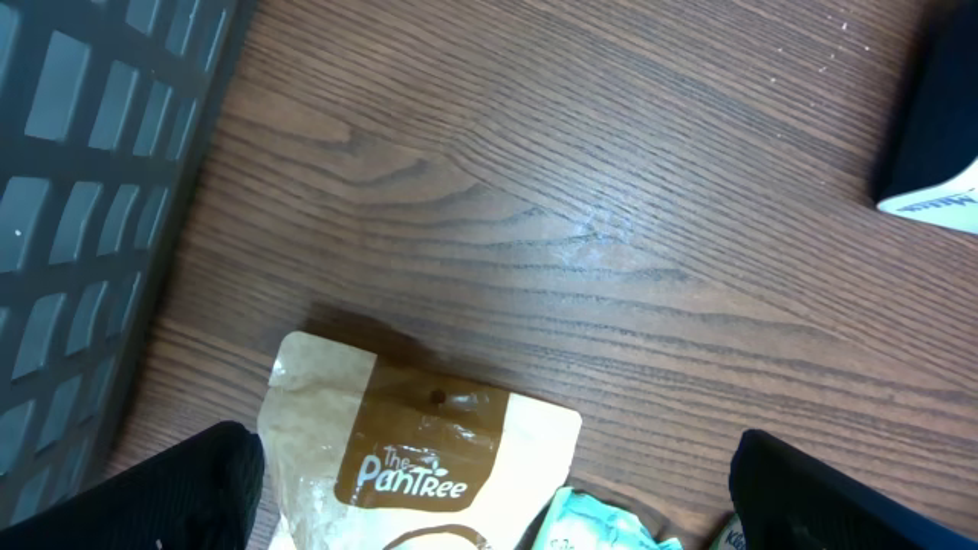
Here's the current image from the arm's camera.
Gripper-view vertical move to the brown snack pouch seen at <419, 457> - Down.
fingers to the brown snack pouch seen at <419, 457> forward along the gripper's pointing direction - 97 mm.
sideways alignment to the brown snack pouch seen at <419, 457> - 32 mm left.
